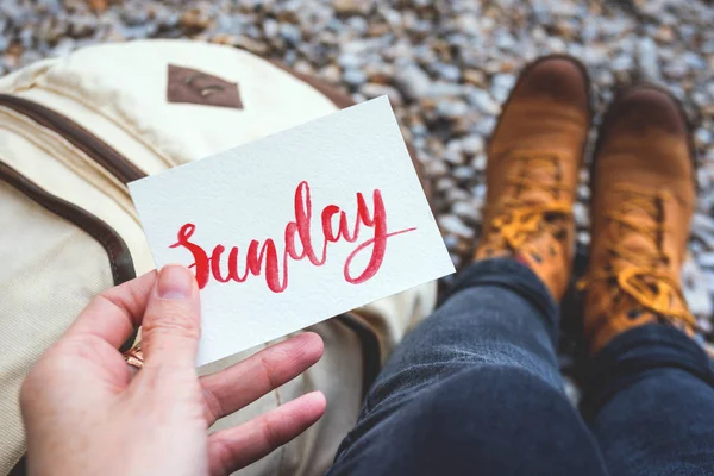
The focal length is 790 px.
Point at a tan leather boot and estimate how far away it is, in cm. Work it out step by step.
Pixel: (640, 217)
Edges: (628, 329), (650, 86)
Apparent size = sqrt((650 - 628)**2 + (329 - 86)**2) = 244 px
Physical size ~ 21.6 cm
Distance = focal length * physical size / apparent size = 790 * 21.6 / 244 = 69.9 cm
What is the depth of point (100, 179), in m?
0.45
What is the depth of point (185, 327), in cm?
37.1
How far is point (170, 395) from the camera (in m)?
0.35
